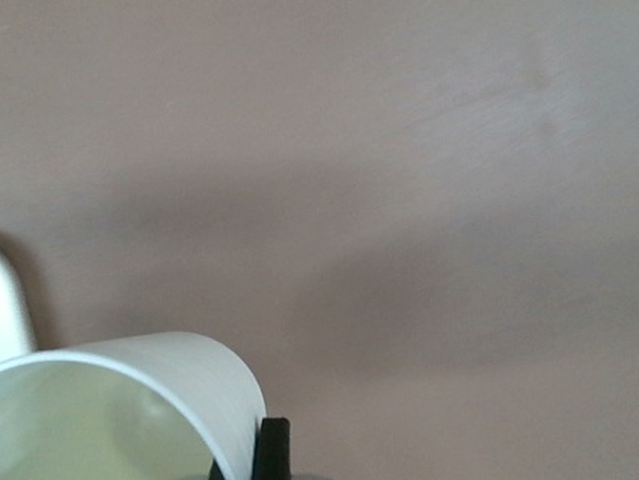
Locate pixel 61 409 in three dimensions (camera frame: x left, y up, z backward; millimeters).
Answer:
(80, -52, -176)

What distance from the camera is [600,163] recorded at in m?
0.27

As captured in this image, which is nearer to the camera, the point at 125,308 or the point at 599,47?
the point at 599,47

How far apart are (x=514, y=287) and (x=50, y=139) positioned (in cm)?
23.2

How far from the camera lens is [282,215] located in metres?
0.28

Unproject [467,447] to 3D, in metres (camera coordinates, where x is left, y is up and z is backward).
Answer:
(-0.072, -0.101, -0.286)

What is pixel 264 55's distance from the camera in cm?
26.6

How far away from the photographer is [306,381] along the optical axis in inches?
11.24

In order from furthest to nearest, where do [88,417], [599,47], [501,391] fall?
1. [501,391]
2. [599,47]
3. [88,417]

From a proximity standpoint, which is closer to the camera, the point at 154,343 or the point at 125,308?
the point at 154,343

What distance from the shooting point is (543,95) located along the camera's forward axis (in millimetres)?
264

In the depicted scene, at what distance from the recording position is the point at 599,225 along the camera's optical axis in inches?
10.65

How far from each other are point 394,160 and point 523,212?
64 mm

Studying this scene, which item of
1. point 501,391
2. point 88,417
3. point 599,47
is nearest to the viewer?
point 88,417

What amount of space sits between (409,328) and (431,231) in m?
0.05

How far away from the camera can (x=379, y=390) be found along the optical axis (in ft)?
0.93

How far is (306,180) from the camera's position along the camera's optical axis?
0.896ft

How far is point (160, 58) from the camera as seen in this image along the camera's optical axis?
0.27 m

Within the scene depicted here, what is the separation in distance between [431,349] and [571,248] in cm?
7.9

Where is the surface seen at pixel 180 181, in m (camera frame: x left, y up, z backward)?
(0.067, 0.028, -0.275)

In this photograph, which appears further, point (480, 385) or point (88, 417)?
point (480, 385)

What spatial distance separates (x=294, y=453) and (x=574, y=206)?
7.03 inches

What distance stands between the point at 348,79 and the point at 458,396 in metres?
0.16
